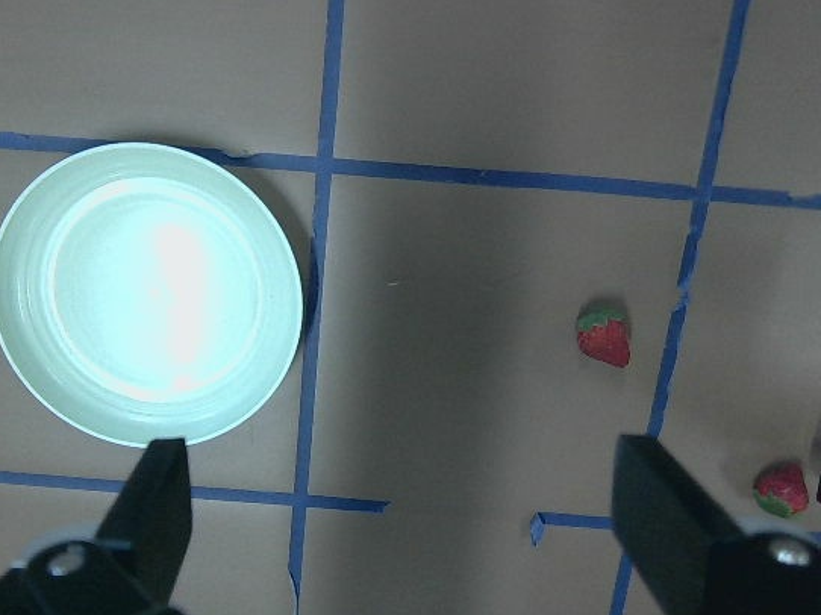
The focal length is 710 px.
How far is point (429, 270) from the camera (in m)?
0.458
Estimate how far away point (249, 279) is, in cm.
45.4
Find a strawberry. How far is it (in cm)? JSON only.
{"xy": [603, 334], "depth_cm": 43.7}
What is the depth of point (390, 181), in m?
0.445
